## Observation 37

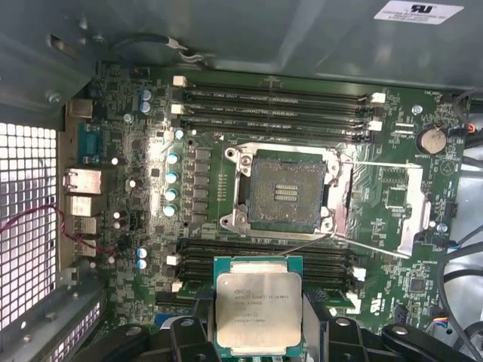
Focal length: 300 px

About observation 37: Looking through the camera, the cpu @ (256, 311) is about 14.9 centimeters away.
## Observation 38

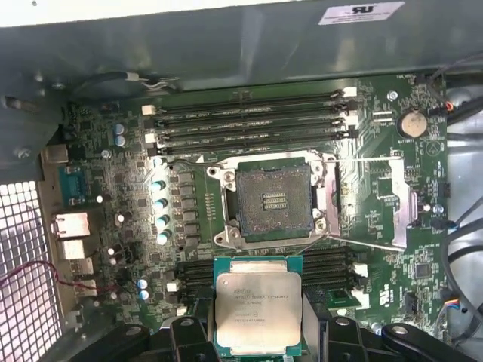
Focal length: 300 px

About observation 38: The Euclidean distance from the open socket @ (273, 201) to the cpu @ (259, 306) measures 10.8 centimeters.
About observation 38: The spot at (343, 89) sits 22.0 centimeters from the camera.
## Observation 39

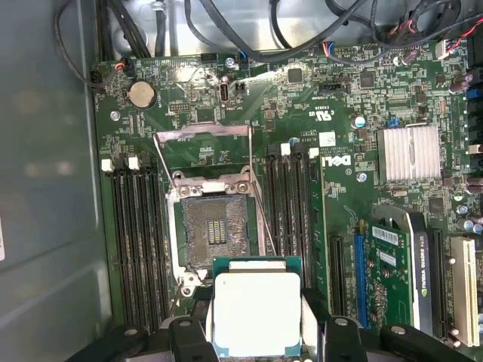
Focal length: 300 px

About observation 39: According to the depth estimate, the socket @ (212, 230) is 24.2 centimeters from the camera.
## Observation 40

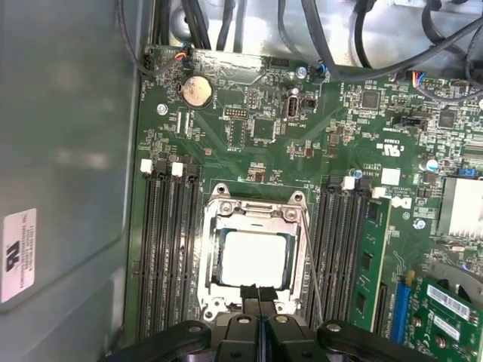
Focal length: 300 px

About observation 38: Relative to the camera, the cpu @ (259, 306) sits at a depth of 14.5 centimeters.
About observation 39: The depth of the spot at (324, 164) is 24.4 centimeters.
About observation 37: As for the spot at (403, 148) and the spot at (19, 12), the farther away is the spot at (403, 148).
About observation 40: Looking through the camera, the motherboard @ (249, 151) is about 21.6 centimeters away.
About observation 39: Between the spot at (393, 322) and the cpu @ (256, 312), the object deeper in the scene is the spot at (393, 322).
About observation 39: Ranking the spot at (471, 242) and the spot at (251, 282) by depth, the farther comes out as the spot at (471, 242).
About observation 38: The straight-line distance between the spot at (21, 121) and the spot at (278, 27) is 13.8 centimeters.
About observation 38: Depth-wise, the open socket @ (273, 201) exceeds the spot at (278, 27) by 11.1 centimeters.
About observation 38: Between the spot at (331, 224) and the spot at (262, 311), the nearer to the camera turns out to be the spot at (262, 311).
